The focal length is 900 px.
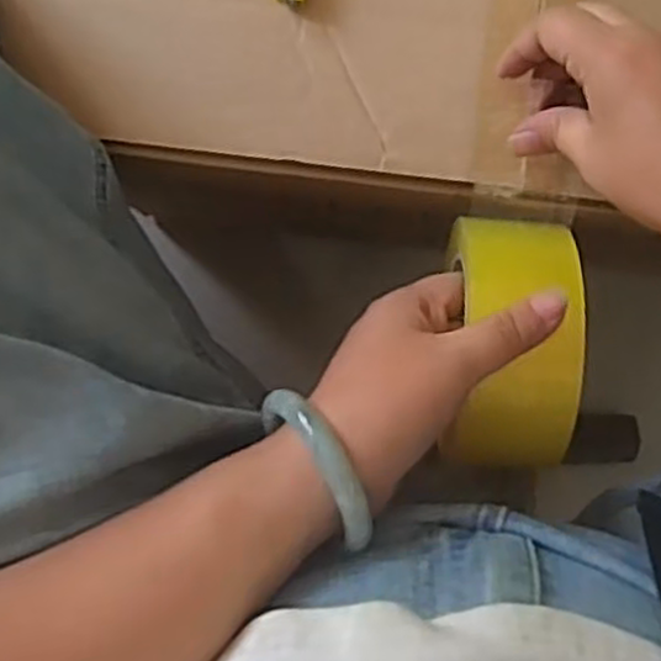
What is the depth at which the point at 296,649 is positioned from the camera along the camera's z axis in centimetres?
32.1

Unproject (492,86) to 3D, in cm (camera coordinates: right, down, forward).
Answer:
(7.5, -11.3, 40.2)

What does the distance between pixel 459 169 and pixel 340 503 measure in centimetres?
16.0

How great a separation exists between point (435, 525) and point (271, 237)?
70.7 cm

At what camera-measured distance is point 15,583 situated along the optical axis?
1.087 feet

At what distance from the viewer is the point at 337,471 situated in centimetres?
33.8

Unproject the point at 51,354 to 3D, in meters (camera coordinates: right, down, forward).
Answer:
(-0.096, 0.006, 0.335)

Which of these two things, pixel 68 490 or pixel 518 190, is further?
pixel 518 190

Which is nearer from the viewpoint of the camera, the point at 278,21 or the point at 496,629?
the point at 496,629

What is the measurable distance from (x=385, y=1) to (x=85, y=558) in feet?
0.864

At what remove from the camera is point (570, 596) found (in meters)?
0.335

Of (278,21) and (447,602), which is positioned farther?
(278,21)

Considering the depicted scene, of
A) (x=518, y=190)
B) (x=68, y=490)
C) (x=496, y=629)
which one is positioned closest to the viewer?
(x=496, y=629)

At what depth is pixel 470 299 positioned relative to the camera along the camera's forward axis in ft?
1.282

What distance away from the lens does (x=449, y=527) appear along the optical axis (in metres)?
0.364

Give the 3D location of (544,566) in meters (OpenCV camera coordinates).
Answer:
(0.082, 0.088, 0.347)

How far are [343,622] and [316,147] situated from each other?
0.673 feet

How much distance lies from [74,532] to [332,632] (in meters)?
0.098

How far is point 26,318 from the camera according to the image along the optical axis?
0.343 m

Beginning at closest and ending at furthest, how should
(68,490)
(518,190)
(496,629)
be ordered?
(496,629), (68,490), (518,190)

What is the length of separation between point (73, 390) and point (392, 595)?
0.134 meters

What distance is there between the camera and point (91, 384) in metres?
0.341

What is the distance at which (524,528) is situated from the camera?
0.359 metres
